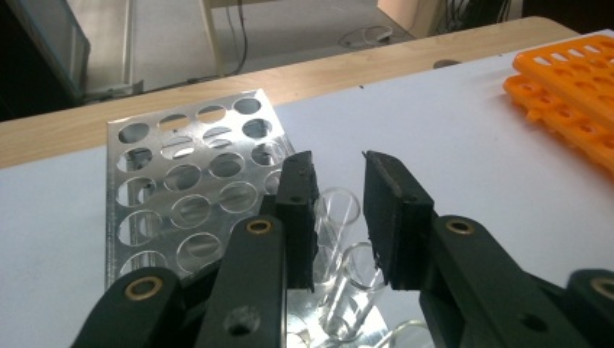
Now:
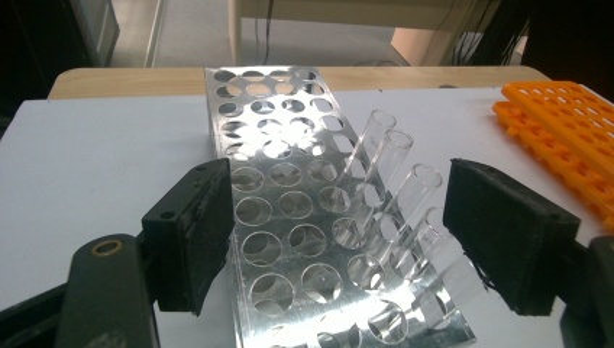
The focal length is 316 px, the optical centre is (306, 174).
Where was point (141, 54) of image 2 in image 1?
[117, 66]
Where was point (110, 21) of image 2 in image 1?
[78, 36]
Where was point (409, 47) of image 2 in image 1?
[397, 7]
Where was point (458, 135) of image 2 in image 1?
[464, 131]
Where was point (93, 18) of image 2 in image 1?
[56, 37]
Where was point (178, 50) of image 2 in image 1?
[155, 54]
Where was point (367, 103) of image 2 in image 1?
[346, 108]
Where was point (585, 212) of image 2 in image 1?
out of view
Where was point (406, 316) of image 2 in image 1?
out of view
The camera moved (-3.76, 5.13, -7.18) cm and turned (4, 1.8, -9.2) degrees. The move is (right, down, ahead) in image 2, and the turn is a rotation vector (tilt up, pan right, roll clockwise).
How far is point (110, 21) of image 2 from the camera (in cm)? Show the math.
Match in image 1: (78, 36)
Lens distortion: small
Corrected for the turn = (78, 36) rotated by (-4, -1.8, 9.2) degrees = (93, 24)
Disparity in x = 93 - 110 = -17 px
Pixels from centre = 93 - 306 = -213 px
Depth = (focal length × move right - pixels from centre × move ahead) / disparity = (316 × (-3.76) - (-213) × (-7.18)) / (-17) = (-1188.16 - 1529.34) / (-17) = -2717.5 / (-17) = 159.9 cm
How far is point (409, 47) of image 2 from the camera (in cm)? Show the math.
Match in image 1: (397, 7)
Lens distortion: small
Corrected for the turn = (397, 7) rotated by (-4, -1.8, 9.2) degrees = (406, 51)
Disparity in y = 51 - 47 = 4 px, too small to triangulate
Depth ≈ 203.2 cm
